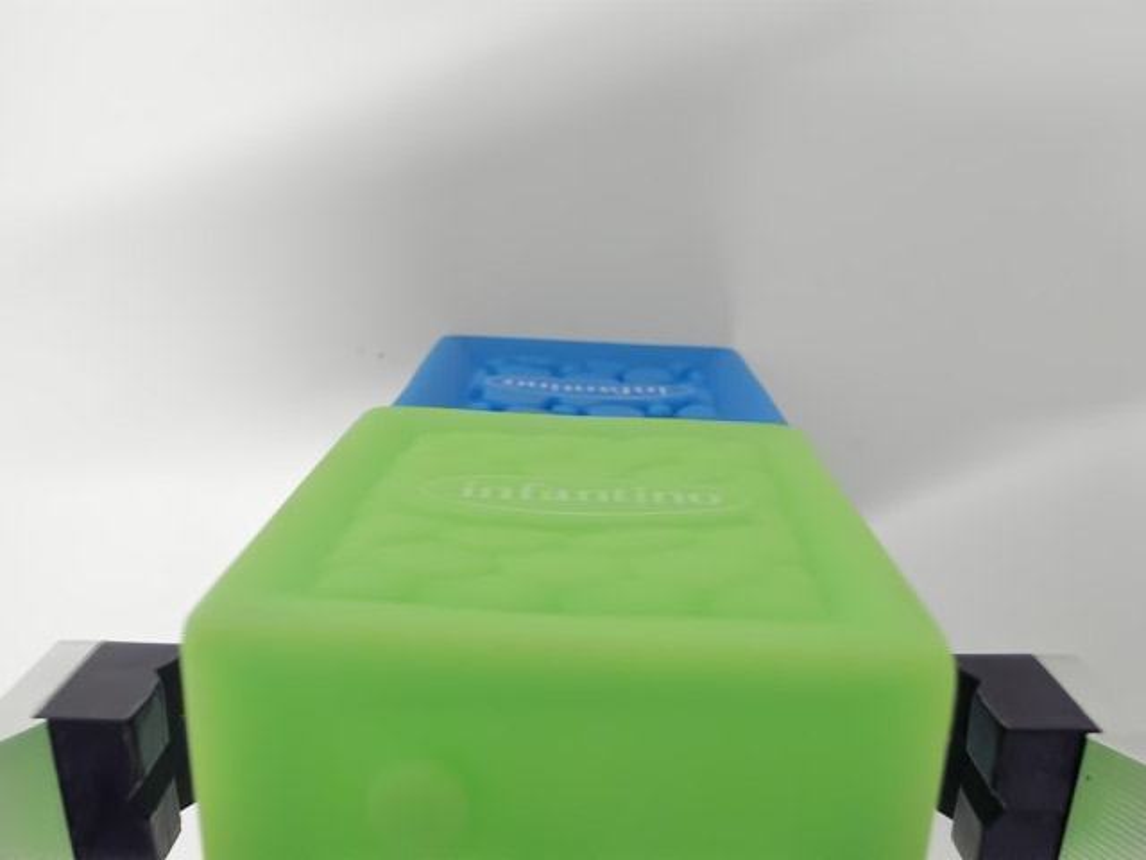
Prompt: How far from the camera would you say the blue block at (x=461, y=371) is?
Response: Around 5.6 inches

